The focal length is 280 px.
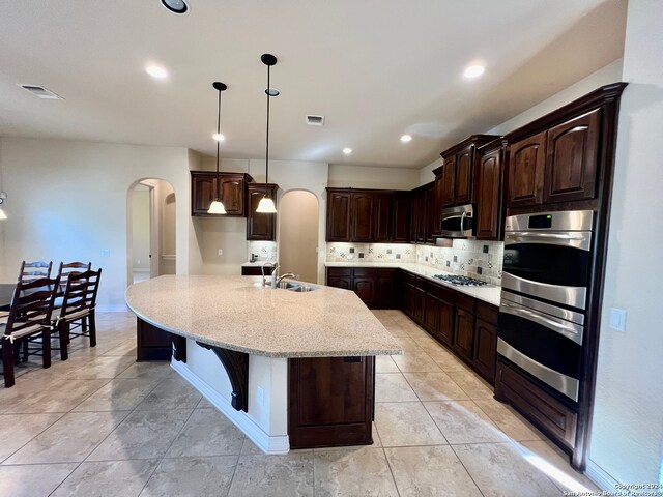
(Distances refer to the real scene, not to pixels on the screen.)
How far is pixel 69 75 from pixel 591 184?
14.3 ft

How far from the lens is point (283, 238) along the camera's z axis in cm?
718

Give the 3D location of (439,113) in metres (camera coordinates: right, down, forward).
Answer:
(1.26, -1.58, 3.23)

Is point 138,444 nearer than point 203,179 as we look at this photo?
Yes

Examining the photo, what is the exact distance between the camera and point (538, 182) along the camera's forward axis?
2113 millimetres

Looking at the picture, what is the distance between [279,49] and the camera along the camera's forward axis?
2152 mm

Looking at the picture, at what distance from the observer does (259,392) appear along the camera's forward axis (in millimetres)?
1906

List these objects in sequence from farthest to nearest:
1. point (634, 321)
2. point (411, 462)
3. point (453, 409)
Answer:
point (453, 409), point (411, 462), point (634, 321)

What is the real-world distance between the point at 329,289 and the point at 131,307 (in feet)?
5.71

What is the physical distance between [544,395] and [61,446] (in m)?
3.40

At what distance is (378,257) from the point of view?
5.91 meters

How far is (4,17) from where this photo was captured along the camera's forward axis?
1.89 meters

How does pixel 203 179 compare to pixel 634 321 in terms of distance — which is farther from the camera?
pixel 203 179

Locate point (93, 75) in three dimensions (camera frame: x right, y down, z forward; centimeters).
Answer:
(-222, -162, 258)

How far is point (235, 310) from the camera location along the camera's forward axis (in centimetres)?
210

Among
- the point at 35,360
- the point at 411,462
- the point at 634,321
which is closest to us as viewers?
the point at 634,321

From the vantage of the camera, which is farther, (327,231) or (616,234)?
(327,231)

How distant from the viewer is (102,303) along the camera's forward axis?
16.2ft

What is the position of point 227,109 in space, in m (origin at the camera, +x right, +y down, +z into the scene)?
(-1.22, -1.64, 3.24)

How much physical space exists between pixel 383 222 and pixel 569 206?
12.2 feet

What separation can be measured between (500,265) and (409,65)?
2.54m

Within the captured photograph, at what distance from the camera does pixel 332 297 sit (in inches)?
102

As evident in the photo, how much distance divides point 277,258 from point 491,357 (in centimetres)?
398
